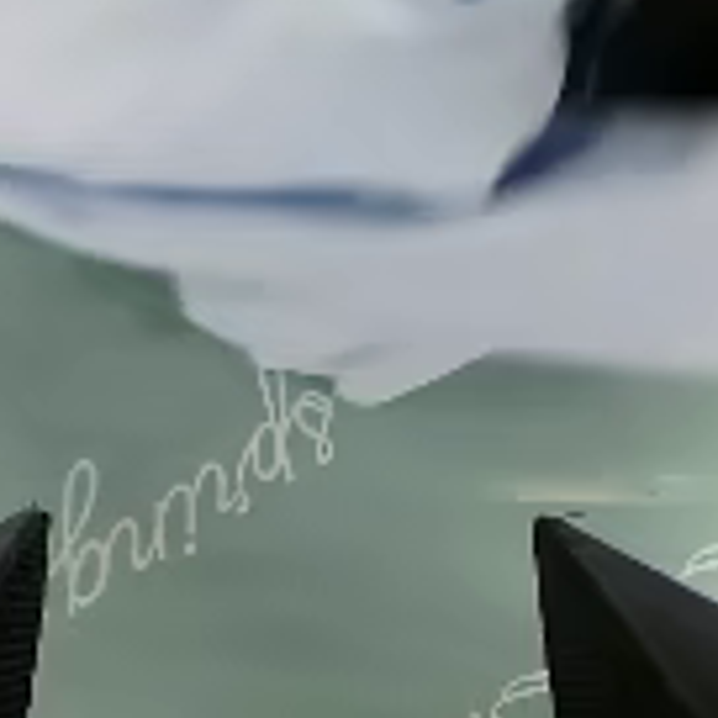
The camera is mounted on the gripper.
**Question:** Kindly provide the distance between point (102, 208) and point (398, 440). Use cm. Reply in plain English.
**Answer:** The distance is about 11.1 cm.

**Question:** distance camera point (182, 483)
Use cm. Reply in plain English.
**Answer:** The camera is 37.1 cm from point (182, 483).

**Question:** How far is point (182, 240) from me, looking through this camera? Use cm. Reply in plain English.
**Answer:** Its depth is about 37.0 cm.

